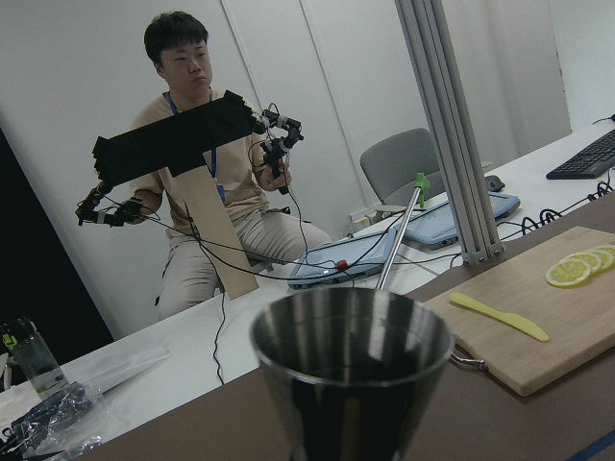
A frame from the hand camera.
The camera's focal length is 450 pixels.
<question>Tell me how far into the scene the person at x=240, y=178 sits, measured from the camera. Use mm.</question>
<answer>about 1707 millimeters</answer>
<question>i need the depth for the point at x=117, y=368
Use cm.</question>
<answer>about 106.3 centimeters</answer>
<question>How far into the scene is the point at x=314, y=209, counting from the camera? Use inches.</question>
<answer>about 108.7 inches</answer>
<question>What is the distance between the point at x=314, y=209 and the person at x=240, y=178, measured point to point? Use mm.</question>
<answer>about 1098 millimeters</answer>
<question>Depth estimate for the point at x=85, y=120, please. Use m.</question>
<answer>about 2.272 meters</answer>
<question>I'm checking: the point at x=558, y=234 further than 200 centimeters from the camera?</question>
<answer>no</answer>
